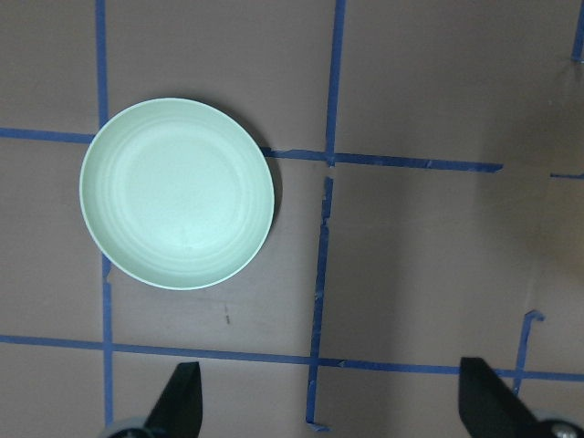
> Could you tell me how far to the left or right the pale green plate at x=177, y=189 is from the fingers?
left by 14.2 cm
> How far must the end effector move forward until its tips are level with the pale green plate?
30.7 cm
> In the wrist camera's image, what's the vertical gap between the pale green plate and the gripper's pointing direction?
up by 5.7 cm
